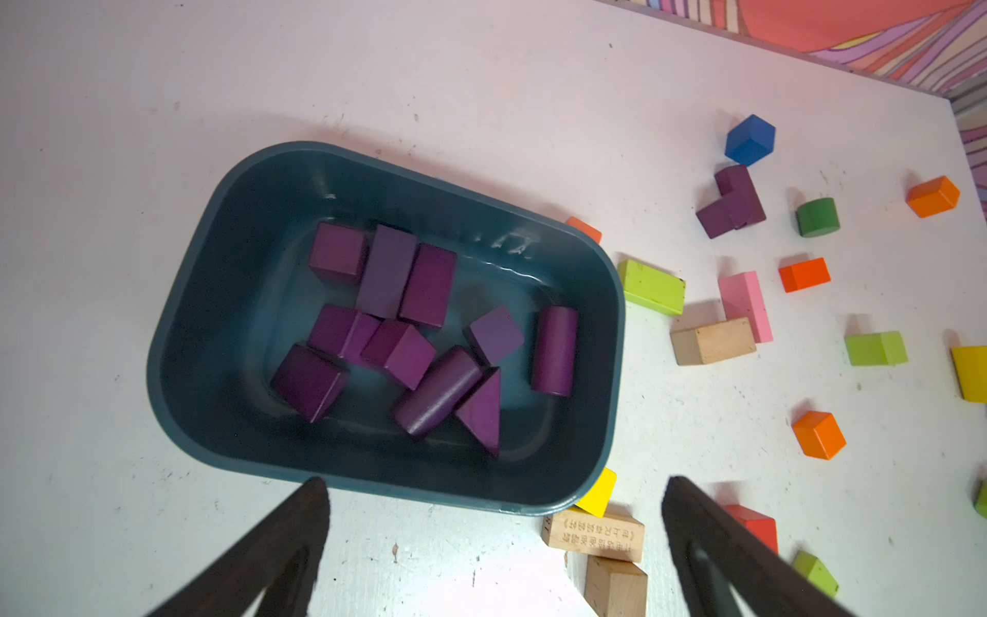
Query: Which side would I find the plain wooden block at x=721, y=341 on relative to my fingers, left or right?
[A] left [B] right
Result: [B] right
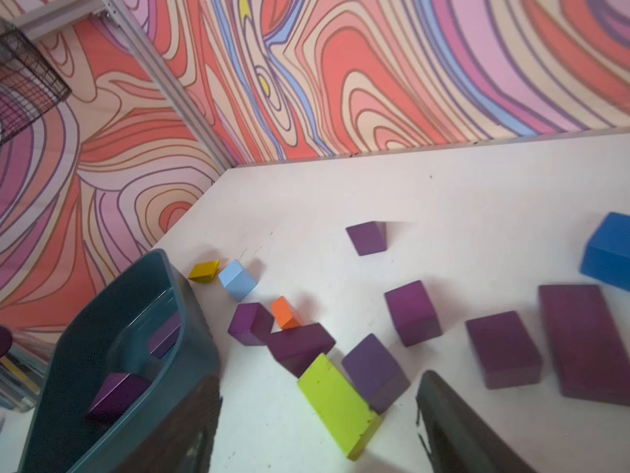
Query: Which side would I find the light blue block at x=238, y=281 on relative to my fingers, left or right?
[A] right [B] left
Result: [B] left
